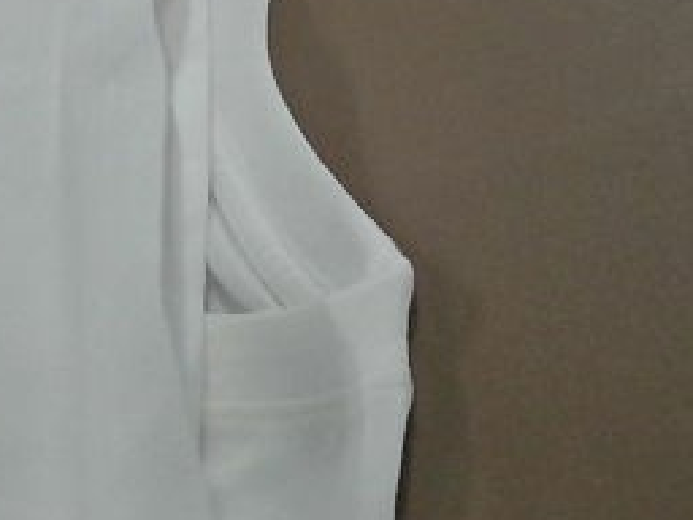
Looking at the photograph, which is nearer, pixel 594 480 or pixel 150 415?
pixel 594 480

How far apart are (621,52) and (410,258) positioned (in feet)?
0.225

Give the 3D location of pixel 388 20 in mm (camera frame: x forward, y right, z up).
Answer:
(310, 11, 60)

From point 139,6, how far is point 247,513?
0.143 meters

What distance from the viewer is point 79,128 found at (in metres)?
0.322

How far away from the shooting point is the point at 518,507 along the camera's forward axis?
9.84 inches

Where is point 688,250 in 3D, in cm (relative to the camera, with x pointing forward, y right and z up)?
(26.0, 7.2, 0.2)

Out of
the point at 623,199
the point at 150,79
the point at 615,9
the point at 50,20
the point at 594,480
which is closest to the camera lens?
the point at 594,480

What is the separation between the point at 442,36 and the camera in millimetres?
303

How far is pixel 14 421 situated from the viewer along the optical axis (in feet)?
0.965

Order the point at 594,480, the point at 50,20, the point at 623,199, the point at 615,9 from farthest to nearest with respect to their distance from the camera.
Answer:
the point at 50,20, the point at 615,9, the point at 623,199, the point at 594,480

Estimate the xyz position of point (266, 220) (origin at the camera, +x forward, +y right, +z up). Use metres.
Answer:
(0.293, -0.019, 0.009)

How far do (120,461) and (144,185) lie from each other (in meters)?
0.069

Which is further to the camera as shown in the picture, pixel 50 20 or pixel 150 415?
pixel 50 20

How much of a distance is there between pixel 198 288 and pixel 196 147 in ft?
0.124

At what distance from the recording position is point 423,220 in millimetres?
284

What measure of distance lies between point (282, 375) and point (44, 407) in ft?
0.195

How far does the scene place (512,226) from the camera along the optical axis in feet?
0.905

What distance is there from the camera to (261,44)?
315mm

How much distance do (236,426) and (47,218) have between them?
3.17 inches

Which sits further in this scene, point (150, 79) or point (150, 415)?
point (150, 79)

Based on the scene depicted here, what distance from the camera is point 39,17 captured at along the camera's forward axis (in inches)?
13.58

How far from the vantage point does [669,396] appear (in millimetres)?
249
